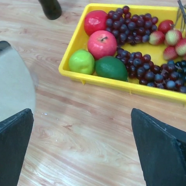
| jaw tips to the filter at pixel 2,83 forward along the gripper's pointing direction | 54 millimetres |
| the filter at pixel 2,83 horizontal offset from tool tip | 90 millimetres left |
